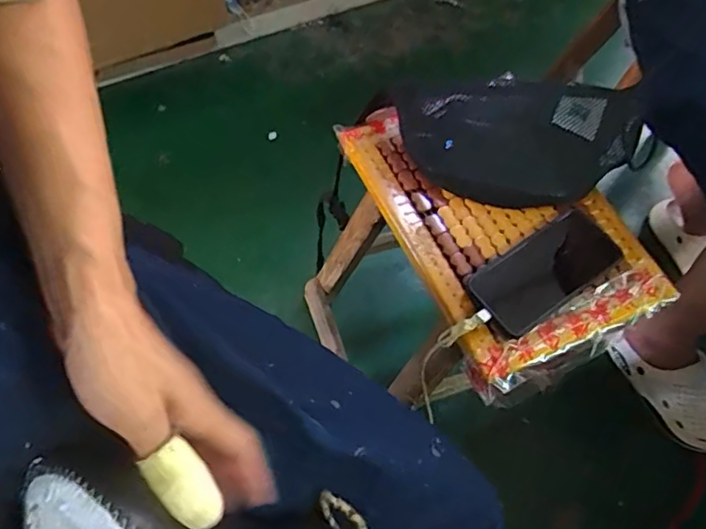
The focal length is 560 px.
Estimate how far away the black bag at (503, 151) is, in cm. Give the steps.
Endpoints: (392, 103), (644, 121)
Real size ≈ 29.2 cm
Size in pixels = √((644 - 392)² + (121 - 103)²) = 253 px
Distance from the camera = focal length · real size / size in pixels = 560 · 29.2 / 253 = 64.6 cm
